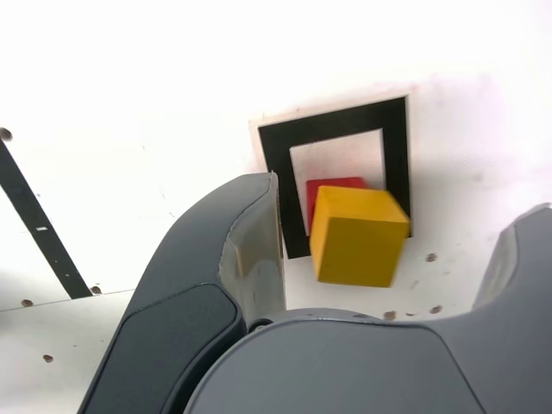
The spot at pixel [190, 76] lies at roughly 21 centimetres from the camera.
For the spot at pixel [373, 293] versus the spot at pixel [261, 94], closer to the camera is the spot at pixel [261, 94].
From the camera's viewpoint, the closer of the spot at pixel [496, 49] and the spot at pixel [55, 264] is the spot at pixel [496, 49].
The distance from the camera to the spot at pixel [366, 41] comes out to 20 centimetres.
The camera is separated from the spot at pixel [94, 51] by 20 centimetres.
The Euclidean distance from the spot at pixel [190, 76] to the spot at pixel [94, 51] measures 6 centimetres.
